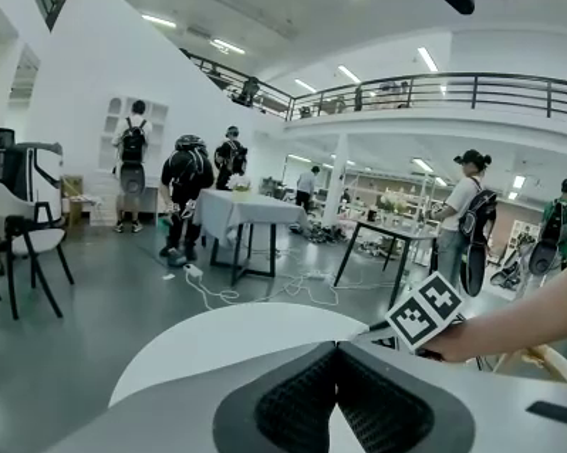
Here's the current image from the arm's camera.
<question>Tell me if the surface at 330,277 is nearer to the camera than 4 metres. Write 1 for yes and 0 for no.</question>
<answer>1</answer>
<question>The surface at 269,271 — depth in m? A rough figure will do. Reply in plain English.</question>
<answer>Depth: 2.4 metres.</answer>
<question>Need the farther of the surface at 394,114 and the surface at 419,341 from the camera. Reply in plain English.</question>
<answer>It's the surface at 394,114.</answer>
